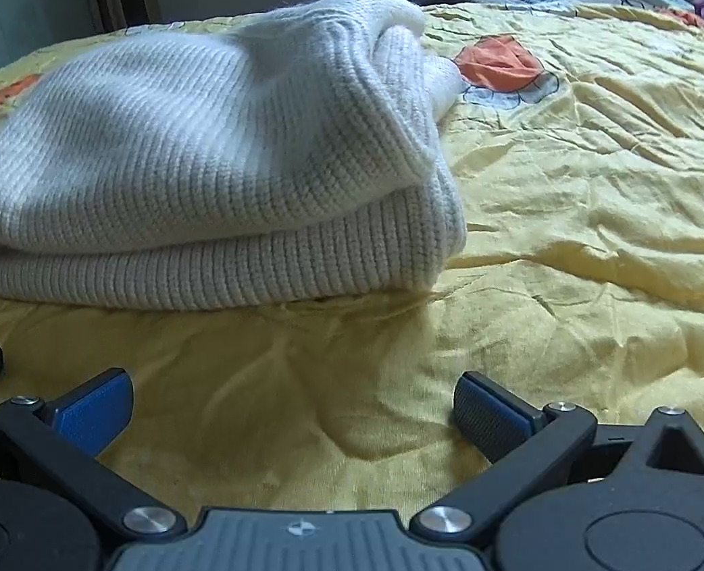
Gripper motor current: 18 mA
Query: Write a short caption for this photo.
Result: Folded knit on a yellow bed cover
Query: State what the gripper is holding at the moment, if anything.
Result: Nothing, it's open and empty
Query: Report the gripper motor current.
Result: The gripper motor current is 18 mA.
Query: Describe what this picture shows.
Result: An open black gripper with blue-padded fingers faces a folded, ribbed, whitish knitted item lying on a wrinkled yellow patterned cloth.
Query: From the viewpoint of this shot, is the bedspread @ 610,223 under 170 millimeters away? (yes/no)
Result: no
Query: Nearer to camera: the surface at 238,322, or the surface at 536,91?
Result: Of the surface at 238,322 and the surface at 536,91, the camera is closer to the surface at 238,322.
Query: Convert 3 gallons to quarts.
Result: 12 quarts
